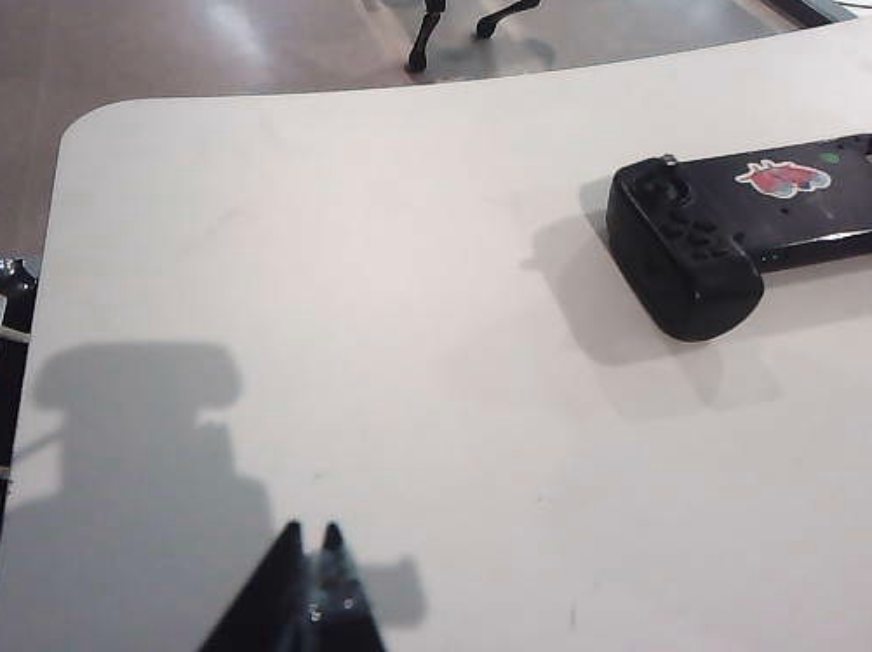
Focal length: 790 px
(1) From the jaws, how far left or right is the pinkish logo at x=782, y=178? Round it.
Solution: I'd say 23 centimetres right.
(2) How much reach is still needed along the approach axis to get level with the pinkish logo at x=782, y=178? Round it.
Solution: 34 centimetres or so.
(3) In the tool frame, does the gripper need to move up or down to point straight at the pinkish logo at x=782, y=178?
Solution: It's down.
